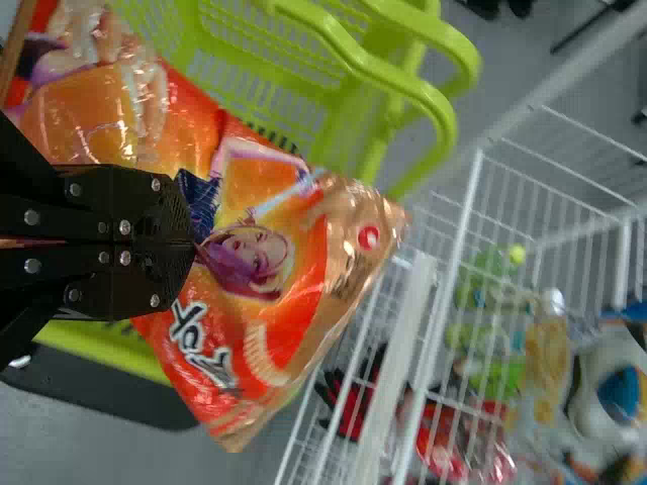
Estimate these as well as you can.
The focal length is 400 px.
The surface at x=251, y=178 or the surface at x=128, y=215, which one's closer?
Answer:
surface at x=128, y=215
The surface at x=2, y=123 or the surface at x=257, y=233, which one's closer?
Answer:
surface at x=2, y=123
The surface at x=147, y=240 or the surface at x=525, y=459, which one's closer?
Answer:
surface at x=147, y=240
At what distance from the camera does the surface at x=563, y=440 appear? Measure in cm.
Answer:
38.4
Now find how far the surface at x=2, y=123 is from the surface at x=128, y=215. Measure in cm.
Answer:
4.4
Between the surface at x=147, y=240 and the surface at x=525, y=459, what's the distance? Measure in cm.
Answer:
47.6
